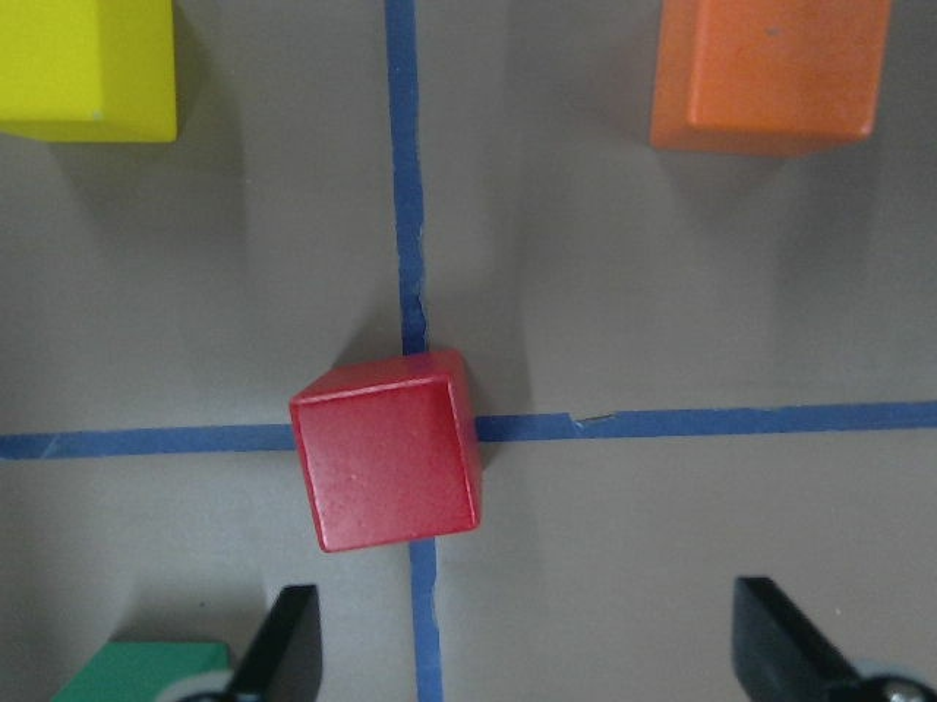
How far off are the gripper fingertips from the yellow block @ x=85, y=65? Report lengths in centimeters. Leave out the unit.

18.1

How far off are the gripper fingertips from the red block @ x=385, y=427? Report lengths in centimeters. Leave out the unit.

6.3

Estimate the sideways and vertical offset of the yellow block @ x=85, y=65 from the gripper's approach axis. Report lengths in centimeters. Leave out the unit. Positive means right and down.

[-11.7, -13.2]

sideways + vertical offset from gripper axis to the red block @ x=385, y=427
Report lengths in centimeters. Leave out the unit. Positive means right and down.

[-3.7, -3.1]

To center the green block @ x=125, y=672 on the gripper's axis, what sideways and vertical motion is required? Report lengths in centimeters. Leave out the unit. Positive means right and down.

[-13.7, 6.8]

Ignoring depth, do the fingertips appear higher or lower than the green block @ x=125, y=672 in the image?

higher

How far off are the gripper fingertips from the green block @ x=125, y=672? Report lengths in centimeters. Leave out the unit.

17.2

